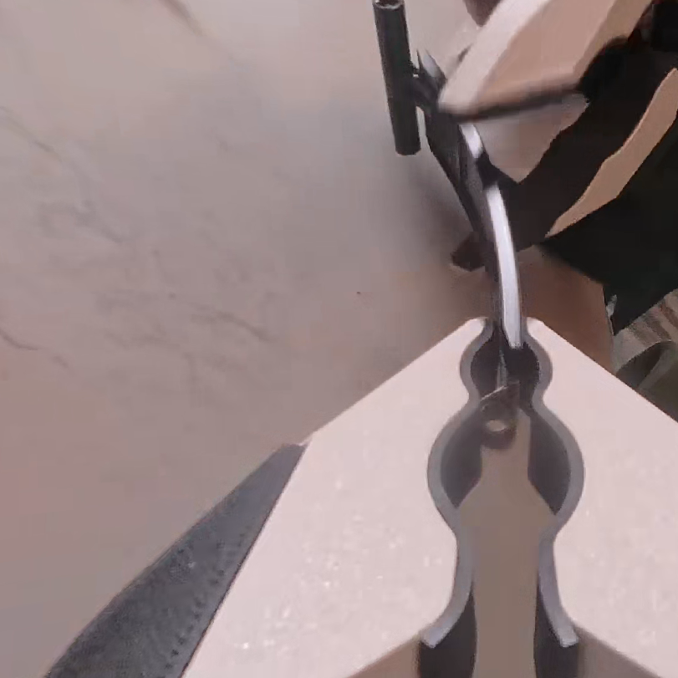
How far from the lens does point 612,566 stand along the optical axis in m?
0.071

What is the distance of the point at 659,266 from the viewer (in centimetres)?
38.8

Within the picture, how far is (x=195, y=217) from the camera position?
0.593ft

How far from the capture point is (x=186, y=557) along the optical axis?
8.4 centimetres

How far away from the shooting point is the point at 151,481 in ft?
0.460

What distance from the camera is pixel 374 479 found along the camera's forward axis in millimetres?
91

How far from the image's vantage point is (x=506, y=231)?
0.438 feet

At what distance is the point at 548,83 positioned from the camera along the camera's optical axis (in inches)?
5.07

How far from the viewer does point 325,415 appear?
0.583 feet

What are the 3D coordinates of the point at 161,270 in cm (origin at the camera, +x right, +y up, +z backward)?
(-3.6, 1.4, -16.6)
